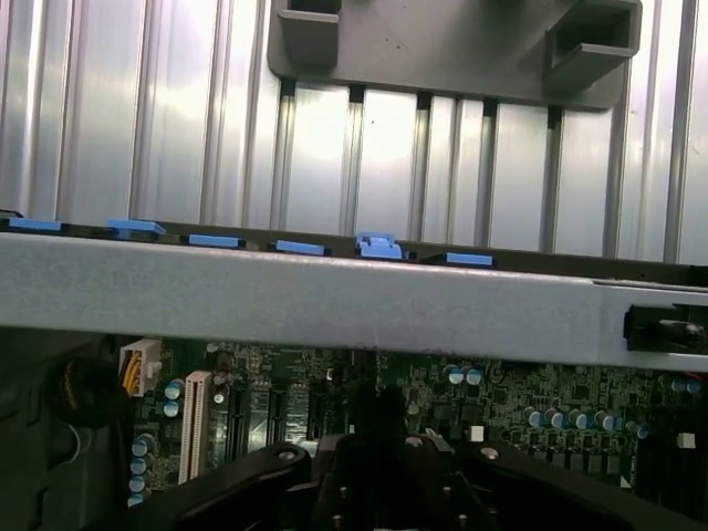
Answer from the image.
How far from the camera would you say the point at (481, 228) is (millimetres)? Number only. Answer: 254
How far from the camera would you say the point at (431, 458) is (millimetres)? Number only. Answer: 100
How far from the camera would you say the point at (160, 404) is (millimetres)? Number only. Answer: 222
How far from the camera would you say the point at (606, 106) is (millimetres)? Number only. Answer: 254
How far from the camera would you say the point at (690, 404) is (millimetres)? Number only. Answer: 239
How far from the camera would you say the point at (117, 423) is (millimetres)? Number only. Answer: 215
